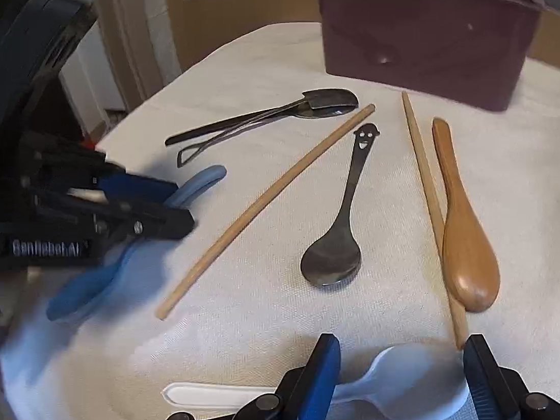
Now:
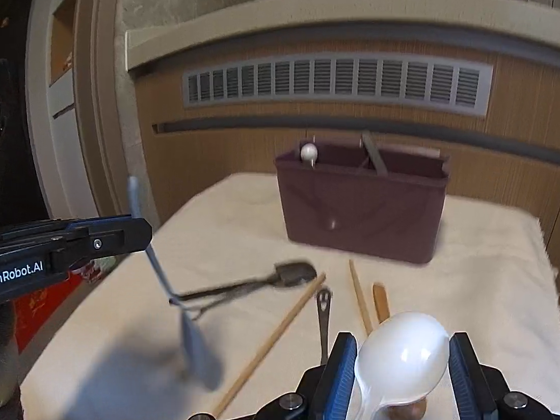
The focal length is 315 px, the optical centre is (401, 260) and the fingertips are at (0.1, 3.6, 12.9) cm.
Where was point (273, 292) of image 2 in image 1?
[298, 121]
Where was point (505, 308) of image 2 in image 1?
out of view
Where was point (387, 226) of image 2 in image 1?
[452, 66]
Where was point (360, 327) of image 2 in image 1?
[412, 167]
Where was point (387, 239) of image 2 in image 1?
[451, 80]
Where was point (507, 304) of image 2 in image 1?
out of view
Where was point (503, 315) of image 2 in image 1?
out of view
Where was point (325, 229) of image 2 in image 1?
[373, 63]
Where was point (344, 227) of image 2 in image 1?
[397, 63]
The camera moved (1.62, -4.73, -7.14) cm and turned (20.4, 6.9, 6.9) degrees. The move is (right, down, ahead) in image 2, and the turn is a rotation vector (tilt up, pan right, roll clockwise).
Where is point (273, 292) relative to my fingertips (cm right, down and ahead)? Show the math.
In image 1: (298, 121)
Lens distortion: too large to triangulate
Depth ≈ 29.8 cm
Right of the camera ≈ -12.9 cm
Down from the camera ≈ 3.3 cm
Offset = (right, down, depth) - fingertips = (-12.9, 3.3, 29.8) - (0.1, 3.6, 12.9) = (-13.0, -0.3, 16.9) cm
Between the fingers? no
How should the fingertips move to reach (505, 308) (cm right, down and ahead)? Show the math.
In image 1: out of view, so can't triangulate
Depth ≈ 29.1 cm
Right of the camera ≈ 10.0 cm
Down from the camera ≈ 4.7 cm
Offset = (right, down, depth) - fingertips = (10.0, 4.7, 29.1) - (0.1, 3.6, 12.9) = (9.9, 1.1, 16.2) cm
Between the fingers? no
